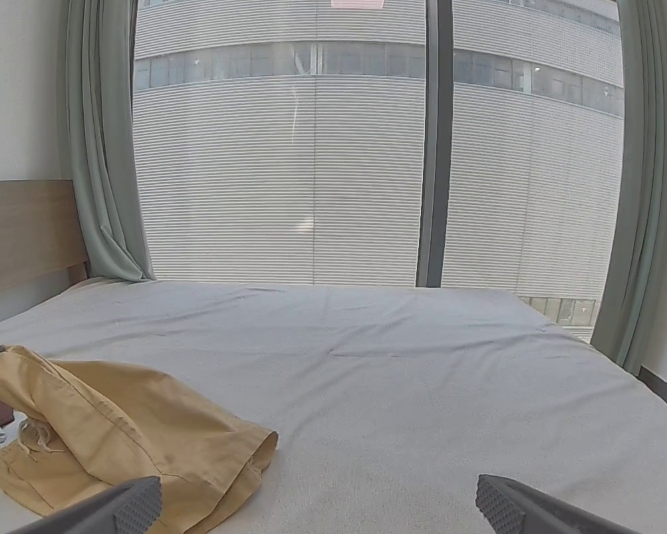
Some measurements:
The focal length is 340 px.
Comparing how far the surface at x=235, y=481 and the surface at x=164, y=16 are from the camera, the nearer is the surface at x=235, y=481.
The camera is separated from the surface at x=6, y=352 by 0.4 m.
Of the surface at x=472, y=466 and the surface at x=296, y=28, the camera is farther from the surface at x=296, y=28.
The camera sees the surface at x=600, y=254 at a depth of 1.5 m.
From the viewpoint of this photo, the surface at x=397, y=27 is 1.4 m away.
